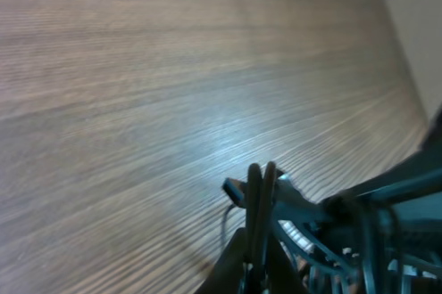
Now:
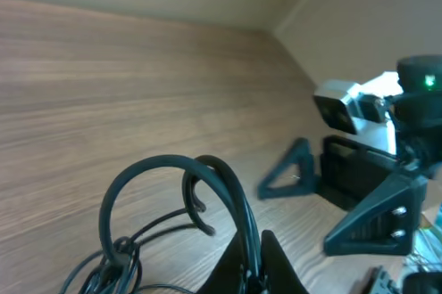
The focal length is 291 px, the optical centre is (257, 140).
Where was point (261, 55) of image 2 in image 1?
out of view
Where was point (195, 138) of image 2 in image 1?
[232, 28]
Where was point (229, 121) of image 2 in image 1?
[278, 13]
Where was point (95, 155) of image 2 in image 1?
[85, 22]
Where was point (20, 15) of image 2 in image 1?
out of view
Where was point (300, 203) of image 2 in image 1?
[340, 141]
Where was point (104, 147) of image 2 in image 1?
[99, 12]
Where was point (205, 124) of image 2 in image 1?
[248, 10]
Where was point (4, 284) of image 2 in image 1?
out of view
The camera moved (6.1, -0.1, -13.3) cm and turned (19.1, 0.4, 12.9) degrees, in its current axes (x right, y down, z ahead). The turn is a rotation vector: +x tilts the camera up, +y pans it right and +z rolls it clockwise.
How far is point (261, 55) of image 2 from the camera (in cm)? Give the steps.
In image 1: out of view, so can't triangulate
Estimated depth ~ 88.6 cm
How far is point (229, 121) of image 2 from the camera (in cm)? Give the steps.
In image 1: (278, 13)
Lens distortion: small
With the camera's turn undone = (278, 13) rotated by (-19.1, -0.4, -12.9) degrees = (258, 115)
Disparity in x = 258 - 229 = 29 px
Pixels from centre = 258 - 257 = 1 px
Depth = (focal length * move right - pixels from centre * move ahead) / disparity = (291 * 6.1 - 1 * (-13.3)) / 29 = (1775.1 - (-13.3)) / 29 = 1788.4 / 29 = 61.7 cm
